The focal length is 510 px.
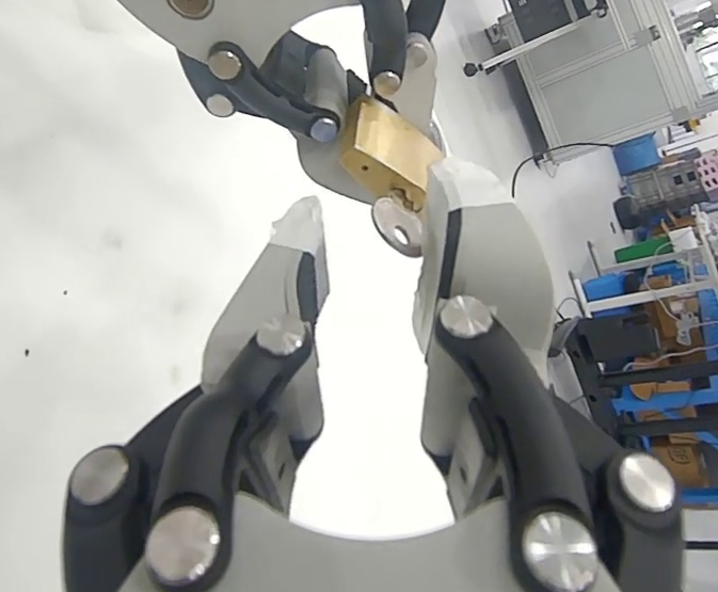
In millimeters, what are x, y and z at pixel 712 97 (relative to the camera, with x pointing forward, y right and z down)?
(2546, 1881, -1035)

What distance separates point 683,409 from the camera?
2.58 meters

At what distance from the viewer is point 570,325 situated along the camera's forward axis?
2293 mm

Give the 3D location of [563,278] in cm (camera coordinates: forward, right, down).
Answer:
(299.2, 118.2, -11.3)

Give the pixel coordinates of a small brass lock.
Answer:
(387, 156)

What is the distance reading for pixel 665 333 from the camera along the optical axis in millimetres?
2805

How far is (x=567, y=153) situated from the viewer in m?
3.03

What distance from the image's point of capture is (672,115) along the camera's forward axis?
265.3 centimetres

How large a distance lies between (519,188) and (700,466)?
164.9cm

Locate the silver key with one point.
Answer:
(400, 222)

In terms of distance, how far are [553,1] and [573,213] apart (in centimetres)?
159.7

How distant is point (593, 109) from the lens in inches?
111.38

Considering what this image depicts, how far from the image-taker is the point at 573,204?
11.954 feet

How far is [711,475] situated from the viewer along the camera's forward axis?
2.69 m
